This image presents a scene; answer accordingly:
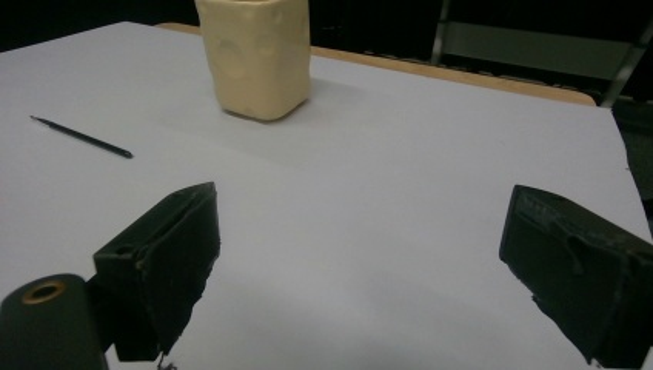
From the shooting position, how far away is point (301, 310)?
0.182 meters

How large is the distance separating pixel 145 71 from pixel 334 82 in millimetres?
258

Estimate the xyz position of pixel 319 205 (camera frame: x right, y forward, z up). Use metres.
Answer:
(-0.005, 0.246, -0.016)

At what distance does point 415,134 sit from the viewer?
0.323 metres

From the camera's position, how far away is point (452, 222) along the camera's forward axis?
233 mm

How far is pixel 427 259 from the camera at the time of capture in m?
0.208

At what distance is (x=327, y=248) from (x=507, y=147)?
203 mm

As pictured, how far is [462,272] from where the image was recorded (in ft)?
0.658

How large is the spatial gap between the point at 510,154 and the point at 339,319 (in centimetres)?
22.0

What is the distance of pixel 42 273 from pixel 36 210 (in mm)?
68

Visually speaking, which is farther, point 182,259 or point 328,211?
point 328,211

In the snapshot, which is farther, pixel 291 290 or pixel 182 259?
pixel 291 290

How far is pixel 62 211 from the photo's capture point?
9.46 inches

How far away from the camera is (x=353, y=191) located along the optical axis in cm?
25.8

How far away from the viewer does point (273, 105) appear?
0.323 m

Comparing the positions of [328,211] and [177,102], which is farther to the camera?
[177,102]

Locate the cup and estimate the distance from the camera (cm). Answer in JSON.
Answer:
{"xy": [257, 53], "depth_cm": 28.9}

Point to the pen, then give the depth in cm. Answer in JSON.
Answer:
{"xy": [82, 137], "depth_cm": 31.5}

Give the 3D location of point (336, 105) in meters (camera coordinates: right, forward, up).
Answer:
(0.012, 0.372, 0.087)
